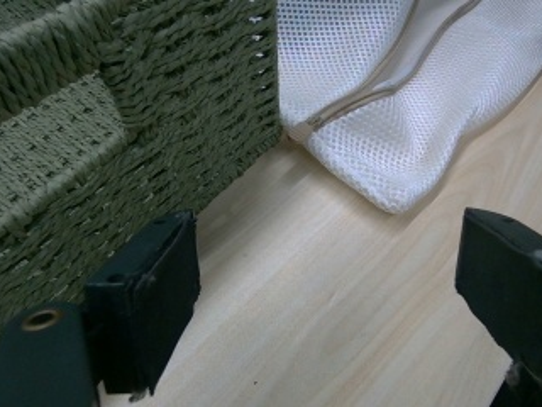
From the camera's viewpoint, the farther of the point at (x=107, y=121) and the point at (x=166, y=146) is the point at (x=107, y=121).
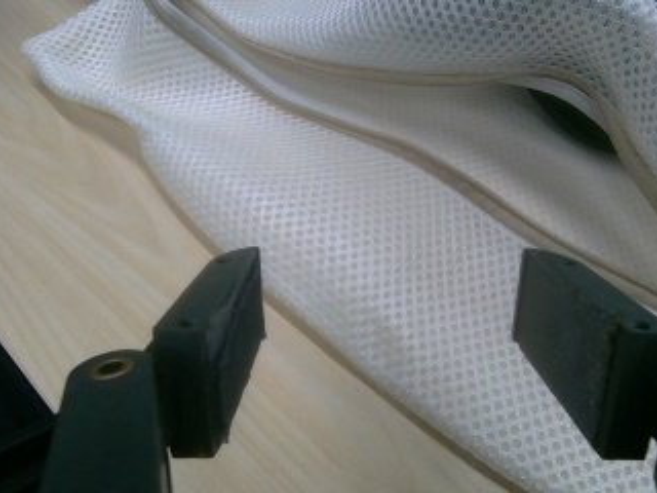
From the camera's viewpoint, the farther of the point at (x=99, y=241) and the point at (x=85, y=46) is the point at (x=85, y=46).
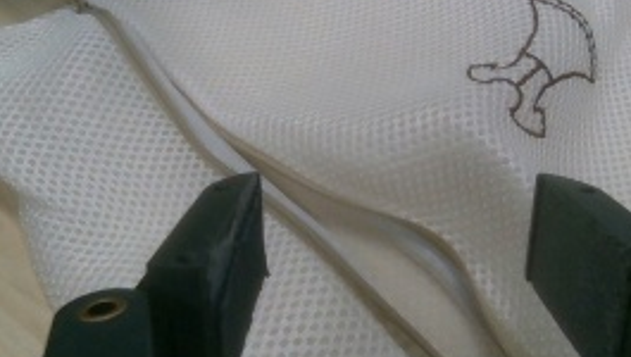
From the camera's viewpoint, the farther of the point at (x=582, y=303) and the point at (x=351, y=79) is the point at (x=351, y=79).
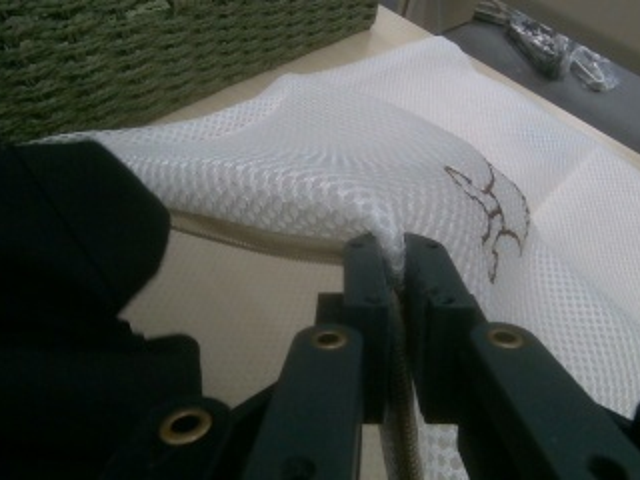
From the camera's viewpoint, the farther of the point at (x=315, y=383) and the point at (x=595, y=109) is the point at (x=595, y=109).
